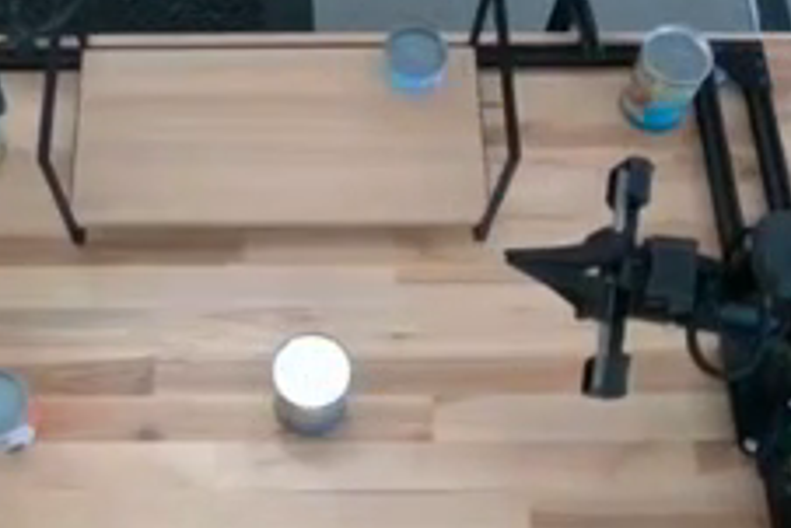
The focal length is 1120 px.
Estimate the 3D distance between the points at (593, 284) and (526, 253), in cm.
5.4
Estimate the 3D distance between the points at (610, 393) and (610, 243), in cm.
11.0
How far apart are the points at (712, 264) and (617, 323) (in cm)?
8.5
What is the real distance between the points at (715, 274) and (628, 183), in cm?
9.3
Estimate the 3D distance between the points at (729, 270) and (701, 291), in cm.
3.0
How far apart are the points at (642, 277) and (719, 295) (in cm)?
5.9
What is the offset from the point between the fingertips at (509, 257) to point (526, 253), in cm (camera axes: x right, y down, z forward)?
1.2, -0.3, -0.7
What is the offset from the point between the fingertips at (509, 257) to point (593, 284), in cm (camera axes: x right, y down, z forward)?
5.7, 2.0, -2.5
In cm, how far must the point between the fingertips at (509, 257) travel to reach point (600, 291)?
7.2
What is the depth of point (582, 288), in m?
0.832
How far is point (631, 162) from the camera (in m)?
0.836
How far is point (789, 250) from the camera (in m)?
0.760
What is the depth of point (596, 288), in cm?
82.4
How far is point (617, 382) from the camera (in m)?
0.808
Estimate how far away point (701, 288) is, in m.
0.825
